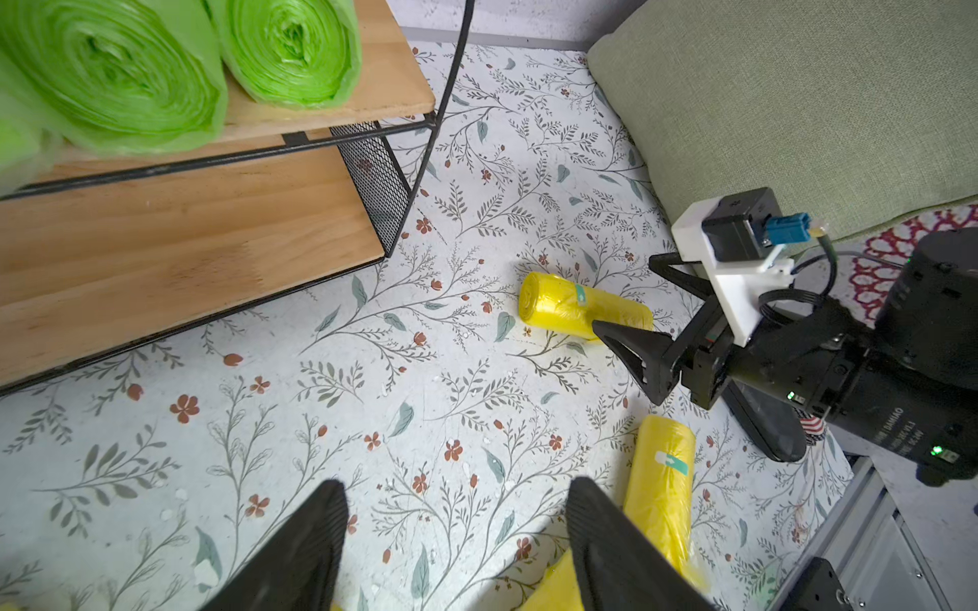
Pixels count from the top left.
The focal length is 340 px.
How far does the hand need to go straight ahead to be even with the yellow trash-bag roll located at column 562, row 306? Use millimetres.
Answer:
227
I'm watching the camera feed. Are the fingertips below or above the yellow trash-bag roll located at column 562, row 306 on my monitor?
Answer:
below
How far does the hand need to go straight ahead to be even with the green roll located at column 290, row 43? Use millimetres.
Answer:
92
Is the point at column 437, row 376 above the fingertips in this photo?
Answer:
yes
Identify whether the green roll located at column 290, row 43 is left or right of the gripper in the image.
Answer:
left
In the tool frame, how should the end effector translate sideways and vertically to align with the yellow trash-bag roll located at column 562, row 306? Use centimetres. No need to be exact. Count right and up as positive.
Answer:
(+9, -6)
